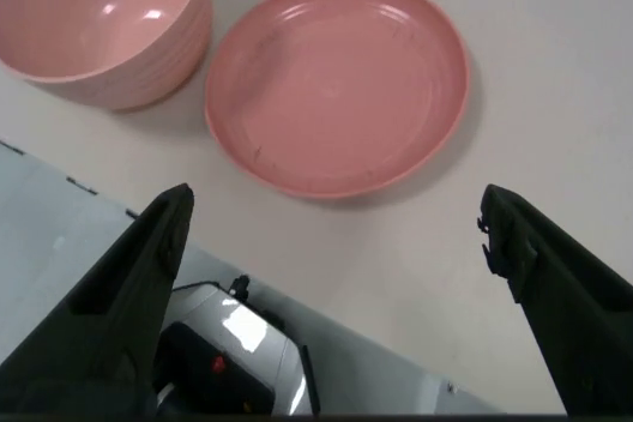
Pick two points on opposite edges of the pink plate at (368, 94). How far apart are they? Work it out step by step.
Actual size ≈ 16.9 cm
Edges: (205, 94), (466, 94)
Apparent size = 466 − 205 = 261 px
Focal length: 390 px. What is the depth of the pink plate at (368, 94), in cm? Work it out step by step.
Depth = focal length × actual size / apparent size = 390 × 16.9 / 261 = 25.3 cm
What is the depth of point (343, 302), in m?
0.219
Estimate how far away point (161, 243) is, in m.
0.094
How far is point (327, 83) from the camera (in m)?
0.272
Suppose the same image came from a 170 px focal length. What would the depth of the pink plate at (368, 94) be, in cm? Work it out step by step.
Depth = focal length × actual size / apparent size = 170 × 16.9 / 261 = 11.0 cm
